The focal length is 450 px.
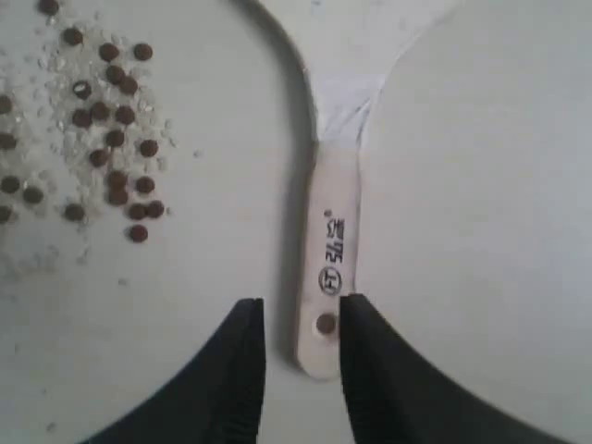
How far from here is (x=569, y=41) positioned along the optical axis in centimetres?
20.9

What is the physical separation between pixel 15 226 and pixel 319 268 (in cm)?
13.9

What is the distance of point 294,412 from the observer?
217 mm

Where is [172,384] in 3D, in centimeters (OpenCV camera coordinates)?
(-2.1, 3.1, 7.9)

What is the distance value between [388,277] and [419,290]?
1.6 centimetres

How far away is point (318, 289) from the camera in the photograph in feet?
0.66

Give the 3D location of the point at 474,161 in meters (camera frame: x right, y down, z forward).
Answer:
(0.083, -0.020, 0.211)

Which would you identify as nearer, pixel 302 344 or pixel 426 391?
pixel 426 391

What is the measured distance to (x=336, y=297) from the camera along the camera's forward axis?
0.20 m

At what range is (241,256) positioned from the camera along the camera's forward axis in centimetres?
21.2

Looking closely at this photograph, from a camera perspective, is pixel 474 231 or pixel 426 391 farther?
pixel 474 231

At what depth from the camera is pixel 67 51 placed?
0.21m

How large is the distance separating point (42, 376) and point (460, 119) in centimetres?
22.7

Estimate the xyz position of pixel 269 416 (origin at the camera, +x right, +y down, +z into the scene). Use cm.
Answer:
(-1.2, 10.0, 21.7)

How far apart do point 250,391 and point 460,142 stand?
158mm

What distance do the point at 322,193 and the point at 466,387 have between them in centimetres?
11.7

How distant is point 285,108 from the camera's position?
20.9 centimetres

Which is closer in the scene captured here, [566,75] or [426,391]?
[426,391]

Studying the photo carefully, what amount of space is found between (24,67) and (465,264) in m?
0.22

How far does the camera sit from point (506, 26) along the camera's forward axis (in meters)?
0.21

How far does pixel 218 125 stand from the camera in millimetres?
209
